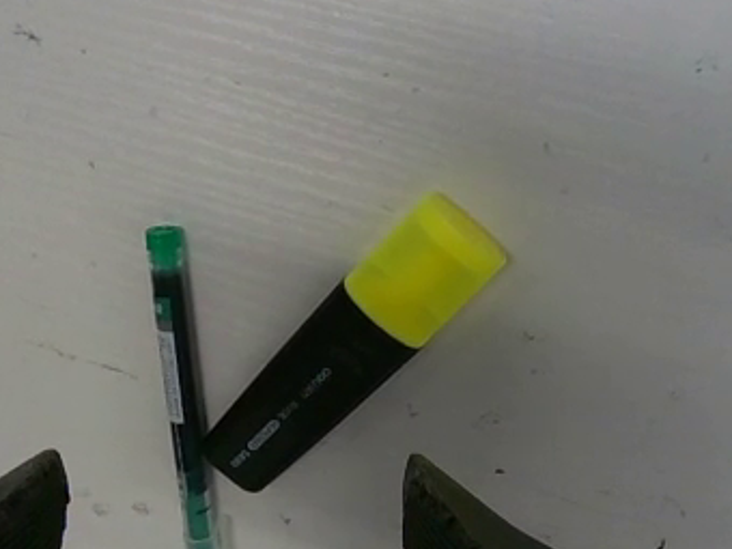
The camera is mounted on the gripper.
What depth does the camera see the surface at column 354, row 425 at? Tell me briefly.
Roughly 247 millimetres.

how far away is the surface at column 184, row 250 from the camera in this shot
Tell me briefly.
Depth: 236 millimetres.

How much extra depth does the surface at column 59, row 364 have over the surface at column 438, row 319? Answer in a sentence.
The surface at column 59, row 364 is farther by 38 millimetres.

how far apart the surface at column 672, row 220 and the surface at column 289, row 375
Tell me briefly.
About 103 millimetres.

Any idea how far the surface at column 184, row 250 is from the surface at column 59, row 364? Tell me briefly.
~61 millimetres

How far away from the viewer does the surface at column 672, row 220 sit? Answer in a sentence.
That's 214 millimetres.

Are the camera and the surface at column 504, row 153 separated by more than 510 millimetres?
no

